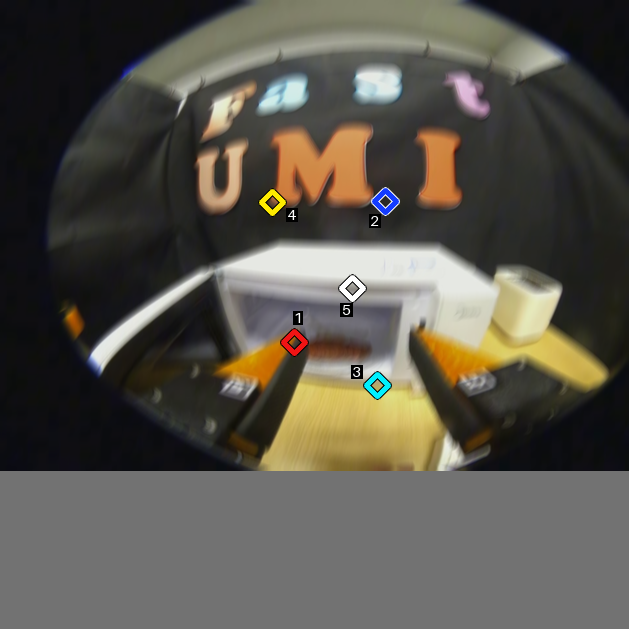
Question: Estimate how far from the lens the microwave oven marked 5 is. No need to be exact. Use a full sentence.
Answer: The distance between the camera and the microwave oven marked 5 comes out to 25 cm.

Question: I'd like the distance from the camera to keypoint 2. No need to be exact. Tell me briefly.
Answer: The camera is separated from keypoint 2 by 63 cm.

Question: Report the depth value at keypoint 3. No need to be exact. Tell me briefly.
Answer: The depth of keypoint 3 is 28 cm.

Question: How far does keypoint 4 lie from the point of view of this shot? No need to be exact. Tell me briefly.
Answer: From the lens, keypoint 4 is about 74 cm away.

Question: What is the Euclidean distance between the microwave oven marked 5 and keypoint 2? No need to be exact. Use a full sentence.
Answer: The direct distance between the microwave oven marked 5 and keypoint 2 works out to 46 cm.

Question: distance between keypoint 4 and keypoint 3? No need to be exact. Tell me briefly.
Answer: distance from keypoint 4 to keypoint 3 is roughly 69 cm

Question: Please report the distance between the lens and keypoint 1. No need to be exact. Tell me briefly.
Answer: From the lens, keypoint 1 is about 13 cm away.

